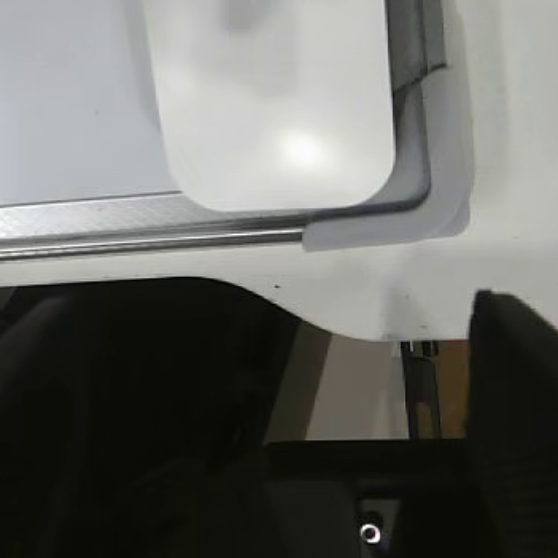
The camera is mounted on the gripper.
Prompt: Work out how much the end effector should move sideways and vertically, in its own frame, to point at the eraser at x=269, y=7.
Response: Right by 0.001 m, up by 0.034 m.

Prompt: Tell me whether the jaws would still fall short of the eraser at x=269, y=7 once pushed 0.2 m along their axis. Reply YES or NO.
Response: NO.

